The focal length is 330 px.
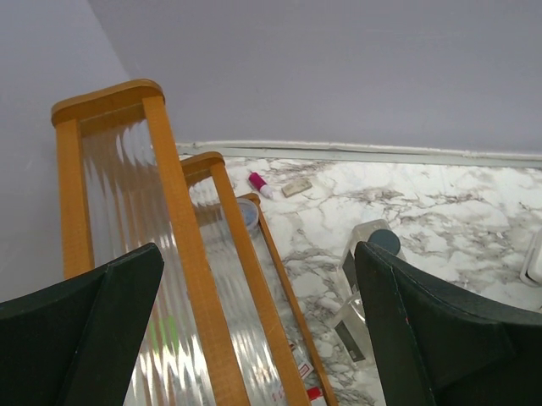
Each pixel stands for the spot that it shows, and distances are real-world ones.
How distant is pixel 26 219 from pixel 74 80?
0.188 m

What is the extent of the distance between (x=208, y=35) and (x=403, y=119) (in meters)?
0.364

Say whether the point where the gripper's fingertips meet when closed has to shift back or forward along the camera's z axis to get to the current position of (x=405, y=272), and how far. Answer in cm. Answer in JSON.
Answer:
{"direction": "back", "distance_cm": 4.7}

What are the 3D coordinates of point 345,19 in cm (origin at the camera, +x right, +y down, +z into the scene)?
(9.8, -25.8, 45.0)

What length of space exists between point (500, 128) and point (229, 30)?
0.508 metres

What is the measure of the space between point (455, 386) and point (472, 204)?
61.3 centimetres

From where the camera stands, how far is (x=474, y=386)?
6.6 centimetres

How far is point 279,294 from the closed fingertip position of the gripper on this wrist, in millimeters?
393

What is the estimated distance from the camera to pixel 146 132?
1.074 ft

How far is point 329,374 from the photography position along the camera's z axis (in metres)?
0.468

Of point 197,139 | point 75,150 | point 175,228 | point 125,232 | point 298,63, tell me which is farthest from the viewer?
point 197,139

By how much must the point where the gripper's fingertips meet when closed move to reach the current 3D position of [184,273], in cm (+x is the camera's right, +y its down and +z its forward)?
(-5.8, 3.0, 9.3)

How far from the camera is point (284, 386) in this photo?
32.2 centimetres

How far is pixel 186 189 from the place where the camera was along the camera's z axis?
0.279 m

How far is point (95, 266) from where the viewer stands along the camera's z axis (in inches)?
10.02

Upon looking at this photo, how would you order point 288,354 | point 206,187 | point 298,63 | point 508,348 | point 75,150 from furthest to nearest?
1. point 298,63
2. point 206,187
3. point 288,354
4. point 75,150
5. point 508,348

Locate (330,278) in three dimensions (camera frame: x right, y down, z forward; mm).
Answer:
(91, 115, 535)

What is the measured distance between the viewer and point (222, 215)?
19.19 inches

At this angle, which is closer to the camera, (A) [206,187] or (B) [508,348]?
(B) [508,348]

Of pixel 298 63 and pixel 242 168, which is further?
pixel 242 168

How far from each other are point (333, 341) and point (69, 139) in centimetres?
42.3

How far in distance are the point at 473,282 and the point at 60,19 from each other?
2.239ft

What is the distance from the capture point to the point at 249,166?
64.9cm

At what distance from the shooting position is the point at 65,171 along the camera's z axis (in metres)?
0.291

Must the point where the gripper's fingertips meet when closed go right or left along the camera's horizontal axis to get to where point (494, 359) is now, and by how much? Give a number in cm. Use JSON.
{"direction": "right", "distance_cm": 4.5}

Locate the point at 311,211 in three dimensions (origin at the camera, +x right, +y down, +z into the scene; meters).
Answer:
(0.066, 0.006, 0.596)

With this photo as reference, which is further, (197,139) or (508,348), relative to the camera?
(197,139)
